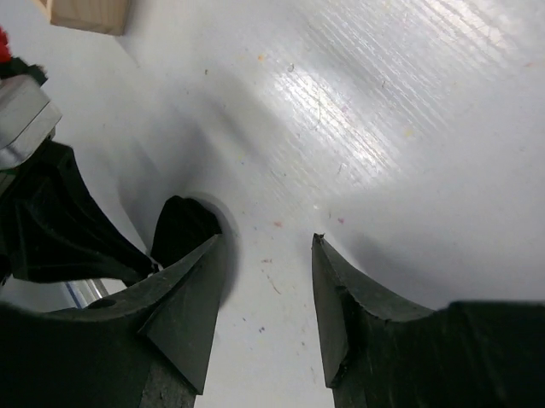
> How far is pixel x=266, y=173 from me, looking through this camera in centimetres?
Around 19.5 centimeters.
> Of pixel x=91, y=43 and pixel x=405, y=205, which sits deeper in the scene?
Pixel x=91, y=43.
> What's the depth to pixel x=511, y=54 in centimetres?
Around 11.5 centimeters.
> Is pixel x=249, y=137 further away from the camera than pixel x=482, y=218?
Yes.
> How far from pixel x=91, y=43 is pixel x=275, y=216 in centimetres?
Around 22.7 centimeters.
